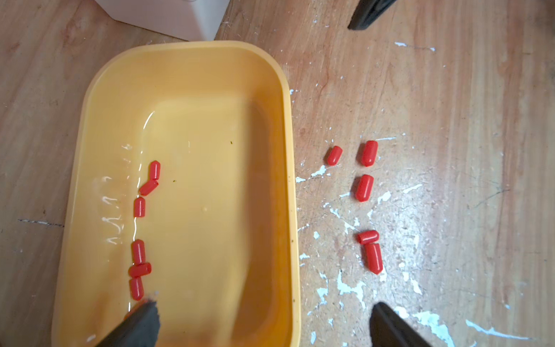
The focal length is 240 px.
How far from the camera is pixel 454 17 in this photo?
28.2cm

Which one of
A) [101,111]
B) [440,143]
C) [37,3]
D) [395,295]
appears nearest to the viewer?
[101,111]

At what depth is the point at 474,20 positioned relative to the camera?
0.924 ft

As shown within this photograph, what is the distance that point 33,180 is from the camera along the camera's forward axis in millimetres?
231

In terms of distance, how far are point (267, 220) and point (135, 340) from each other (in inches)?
6.12

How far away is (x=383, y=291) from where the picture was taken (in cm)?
21.7

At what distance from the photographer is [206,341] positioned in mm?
202

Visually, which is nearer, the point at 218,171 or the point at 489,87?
the point at 218,171

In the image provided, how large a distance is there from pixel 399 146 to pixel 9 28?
0.47m

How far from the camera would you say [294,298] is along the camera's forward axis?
0.15 metres

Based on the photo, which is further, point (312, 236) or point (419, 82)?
point (419, 82)

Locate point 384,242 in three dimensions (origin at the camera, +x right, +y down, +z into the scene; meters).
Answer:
(0.097, 0.059, 0.226)

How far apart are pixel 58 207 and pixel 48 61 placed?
0.542 ft

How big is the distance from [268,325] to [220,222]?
9.4 cm

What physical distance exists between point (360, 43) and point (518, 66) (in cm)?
16.1

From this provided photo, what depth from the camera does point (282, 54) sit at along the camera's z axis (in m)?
0.27

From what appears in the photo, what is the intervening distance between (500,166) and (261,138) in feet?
0.75

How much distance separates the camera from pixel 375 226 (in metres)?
0.23

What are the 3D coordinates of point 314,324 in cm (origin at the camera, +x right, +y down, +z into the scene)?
(3.1, 12.3, 20.9)

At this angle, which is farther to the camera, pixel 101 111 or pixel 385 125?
pixel 385 125

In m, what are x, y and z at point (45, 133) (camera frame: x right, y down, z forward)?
(-0.254, -0.041, 0.242)

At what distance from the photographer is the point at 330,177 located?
0.782ft

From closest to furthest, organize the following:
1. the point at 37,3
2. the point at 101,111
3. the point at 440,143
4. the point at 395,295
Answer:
the point at 101,111 < the point at 395,295 < the point at 440,143 < the point at 37,3
